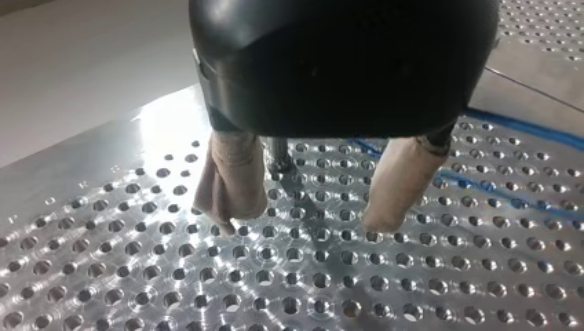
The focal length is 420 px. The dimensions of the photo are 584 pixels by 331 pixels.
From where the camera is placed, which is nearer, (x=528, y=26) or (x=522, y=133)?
(x=522, y=133)

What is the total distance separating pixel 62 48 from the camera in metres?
0.368

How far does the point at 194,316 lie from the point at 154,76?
0.217 meters

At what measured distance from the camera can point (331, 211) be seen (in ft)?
0.781

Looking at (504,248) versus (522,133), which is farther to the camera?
(522,133)

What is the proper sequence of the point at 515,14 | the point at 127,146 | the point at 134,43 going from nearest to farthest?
the point at 127,146 → the point at 134,43 → the point at 515,14

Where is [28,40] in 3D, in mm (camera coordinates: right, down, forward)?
(-242, -124, 377)

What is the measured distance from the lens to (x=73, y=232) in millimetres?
225

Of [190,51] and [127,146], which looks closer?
[127,146]

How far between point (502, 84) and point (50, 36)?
39.4cm

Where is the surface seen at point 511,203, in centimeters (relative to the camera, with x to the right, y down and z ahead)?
(12.5, 1.4, 24.4)

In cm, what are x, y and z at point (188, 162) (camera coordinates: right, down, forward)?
(-6.9, -1.0, 26.5)

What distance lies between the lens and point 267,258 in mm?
216

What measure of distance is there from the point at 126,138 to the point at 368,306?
190 millimetres

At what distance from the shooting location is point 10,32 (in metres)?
0.388

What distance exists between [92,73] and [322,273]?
10.13 inches

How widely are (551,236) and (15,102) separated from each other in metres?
0.367

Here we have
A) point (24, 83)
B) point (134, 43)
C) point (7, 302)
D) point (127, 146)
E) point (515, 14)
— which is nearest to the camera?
point (7, 302)

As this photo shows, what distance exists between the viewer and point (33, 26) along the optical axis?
396 millimetres

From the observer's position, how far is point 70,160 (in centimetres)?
26.3

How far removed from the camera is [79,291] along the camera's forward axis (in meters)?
0.201

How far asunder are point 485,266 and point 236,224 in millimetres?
132

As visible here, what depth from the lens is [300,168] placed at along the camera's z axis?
0.262m
